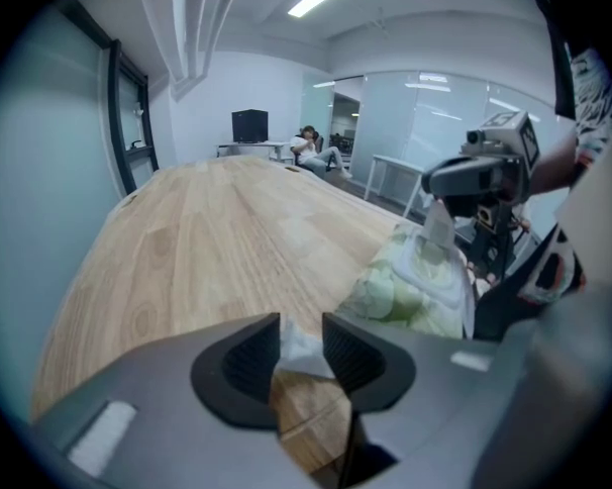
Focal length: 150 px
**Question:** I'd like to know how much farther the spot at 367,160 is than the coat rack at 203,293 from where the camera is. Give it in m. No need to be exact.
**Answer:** Not found

**Question:** Can you see whether the spot at 202,291 or the spot at 265,112 is farther from the camera?
**Answer:** The spot at 265,112

**Question:** Could you check which is nearer to the camera, the spot at 307,158 or the pack?
**Answer:** The pack

**Question:** If you stretched a string from the spot at 349,111 straight to the spot at 279,122, how long would it be, in m? No need to be exact.
**Answer:** 2.1 m

